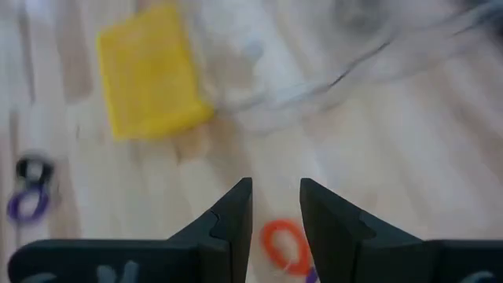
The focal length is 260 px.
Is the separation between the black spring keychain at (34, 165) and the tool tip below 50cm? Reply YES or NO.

YES

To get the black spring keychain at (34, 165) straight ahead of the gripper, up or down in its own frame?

down

